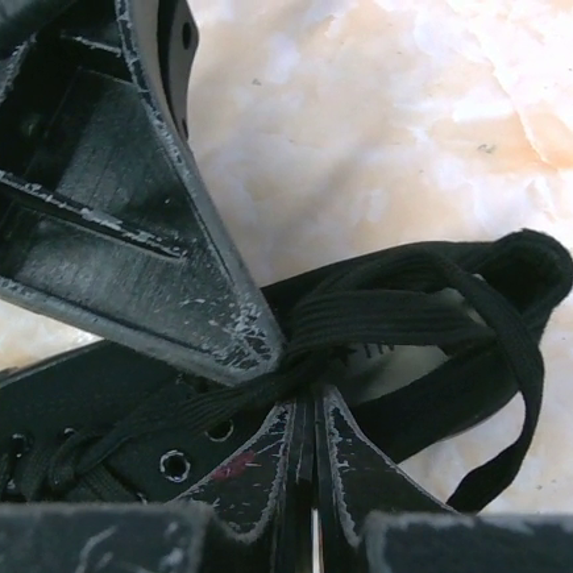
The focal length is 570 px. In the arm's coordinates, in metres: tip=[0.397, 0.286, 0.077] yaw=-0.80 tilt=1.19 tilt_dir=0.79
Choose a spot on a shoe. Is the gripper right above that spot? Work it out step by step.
Shoe: pixel (92, 427)
Going straight down, the gripper lands at: (321, 428)
Error right in the picture ≈ -0.065 m
Error up in the picture ≈ -0.005 m
Picture right, in the arm's axes = (cos(yaw), sin(yaw)) = (cos(-0.80), sin(-0.80)) = (0.697, -0.717)
Picture up, in the arm's axes = (-sin(yaw), cos(yaw)) = (0.717, 0.697)
Move = error right * picture right + error up * picture up = -0.065 * (0.697, -0.717) + (-0.005) * (0.717, 0.697) = (-0.049, 0.043) m
New position = tip + move = (0.397, 0.286) + (-0.049, 0.043) = (0.348, 0.329) m
Length of the move = sqrt((-0.049)^2 + 0.043^2) = 0.065 m
Lined up (within 0.02 m)? 0.065 >= 0.02, so no
